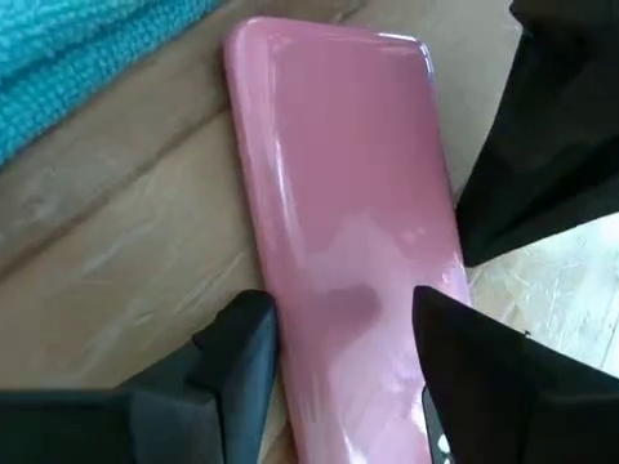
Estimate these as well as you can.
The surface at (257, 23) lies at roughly 3.8 in from the camera.
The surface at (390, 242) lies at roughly 4.3 in from the camera.
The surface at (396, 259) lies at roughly 4.3 in from the camera.
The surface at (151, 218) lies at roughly 3.5 in from the camera.
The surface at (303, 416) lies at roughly 3.8 in from the camera.
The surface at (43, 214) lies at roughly 3.3 in from the camera.
